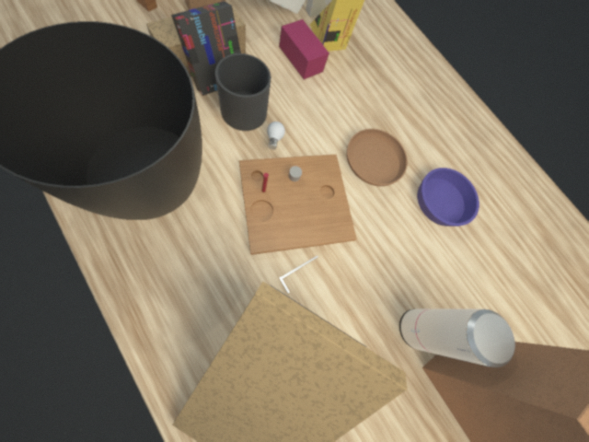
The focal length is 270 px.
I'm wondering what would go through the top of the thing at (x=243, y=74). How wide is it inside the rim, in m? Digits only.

0.071

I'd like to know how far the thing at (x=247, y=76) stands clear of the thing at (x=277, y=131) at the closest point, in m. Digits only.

0.015

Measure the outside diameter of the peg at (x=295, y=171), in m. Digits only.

0.019

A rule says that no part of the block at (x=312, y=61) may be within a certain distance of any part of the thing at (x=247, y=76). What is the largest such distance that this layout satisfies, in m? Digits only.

0.092

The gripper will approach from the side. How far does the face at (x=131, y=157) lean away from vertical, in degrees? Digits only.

90

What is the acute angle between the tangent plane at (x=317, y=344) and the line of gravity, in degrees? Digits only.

42

